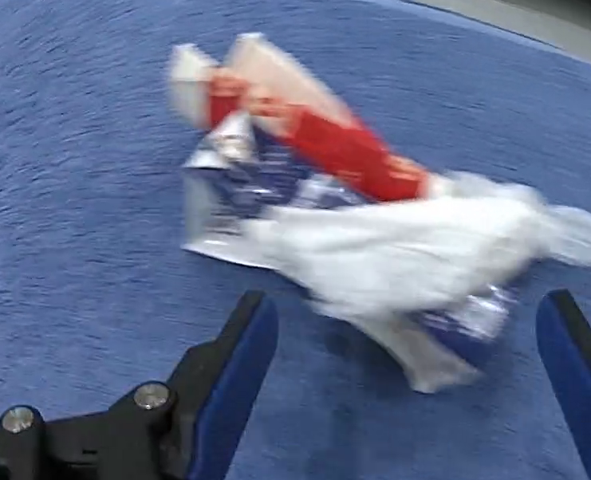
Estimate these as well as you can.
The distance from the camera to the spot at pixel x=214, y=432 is 0.082 m.
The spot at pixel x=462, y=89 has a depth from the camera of 0.308 m.
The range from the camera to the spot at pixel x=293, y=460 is 0.177 m.
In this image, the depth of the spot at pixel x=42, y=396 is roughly 0.169 m.
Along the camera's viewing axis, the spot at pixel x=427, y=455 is 0.185 m out.
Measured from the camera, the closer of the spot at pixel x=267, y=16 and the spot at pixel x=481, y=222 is the spot at pixel x=481, y=222.
